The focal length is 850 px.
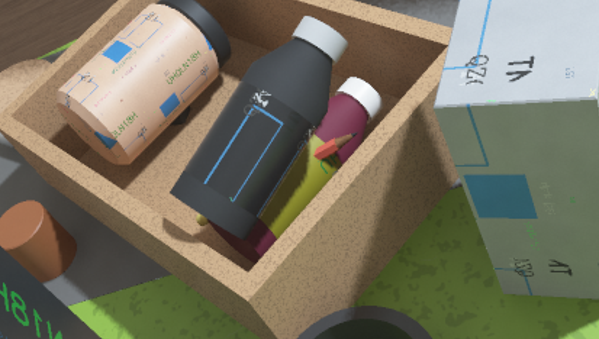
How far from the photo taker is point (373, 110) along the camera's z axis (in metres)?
0.551

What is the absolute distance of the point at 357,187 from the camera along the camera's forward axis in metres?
0.459

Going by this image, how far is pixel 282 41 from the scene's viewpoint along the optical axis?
2.103 feet

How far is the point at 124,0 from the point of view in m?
0.660

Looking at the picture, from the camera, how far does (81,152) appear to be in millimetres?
674

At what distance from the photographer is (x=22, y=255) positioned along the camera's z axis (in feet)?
1.896

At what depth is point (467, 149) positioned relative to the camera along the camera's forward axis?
0.374 metres

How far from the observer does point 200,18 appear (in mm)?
613

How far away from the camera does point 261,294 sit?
1.426 feet
